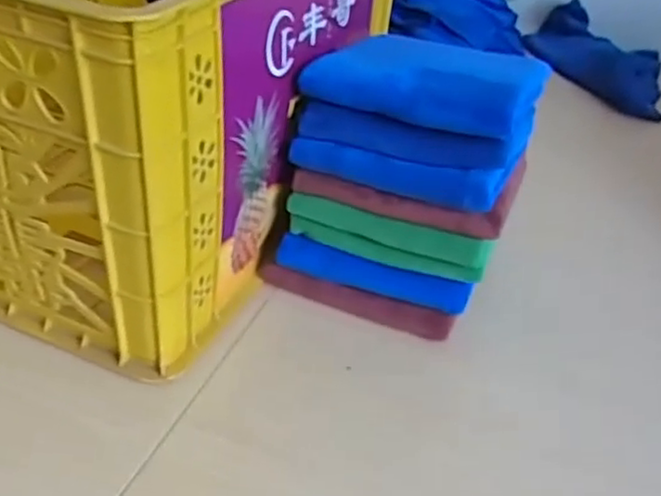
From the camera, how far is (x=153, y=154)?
42.8 cm

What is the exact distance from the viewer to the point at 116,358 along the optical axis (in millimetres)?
544

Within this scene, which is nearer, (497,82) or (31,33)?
(31,33)

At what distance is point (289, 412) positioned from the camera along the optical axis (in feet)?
1.768

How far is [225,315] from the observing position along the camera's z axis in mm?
601

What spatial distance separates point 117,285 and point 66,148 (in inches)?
4.05

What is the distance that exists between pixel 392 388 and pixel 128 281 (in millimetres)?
221

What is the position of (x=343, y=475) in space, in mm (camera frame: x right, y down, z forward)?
(10, 166, 510)

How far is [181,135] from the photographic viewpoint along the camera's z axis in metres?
0.442

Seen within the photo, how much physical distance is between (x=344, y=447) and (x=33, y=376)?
0.854 feet

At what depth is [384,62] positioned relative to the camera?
1.865 ft

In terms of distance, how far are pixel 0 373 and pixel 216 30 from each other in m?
0.334

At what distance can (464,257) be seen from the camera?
1.829 ft

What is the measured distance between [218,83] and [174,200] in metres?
0.083

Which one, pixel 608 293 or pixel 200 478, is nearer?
pixel 200 478

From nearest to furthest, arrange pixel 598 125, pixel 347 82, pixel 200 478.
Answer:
pixel 200 478 → pixel 347 82 → pixel 598 125

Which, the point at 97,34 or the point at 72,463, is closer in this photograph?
the point at 97,34

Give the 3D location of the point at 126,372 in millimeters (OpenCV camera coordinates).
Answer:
(-157, 96, 538)

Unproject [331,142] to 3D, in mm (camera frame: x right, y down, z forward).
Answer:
(1, -84, 553)

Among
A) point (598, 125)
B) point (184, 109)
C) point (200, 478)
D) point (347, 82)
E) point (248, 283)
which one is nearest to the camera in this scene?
point (184, 109)

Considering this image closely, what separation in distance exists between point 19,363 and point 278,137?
0.928 feet

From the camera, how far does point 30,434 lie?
0.542 metres

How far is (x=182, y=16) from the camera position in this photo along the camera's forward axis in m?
0.401
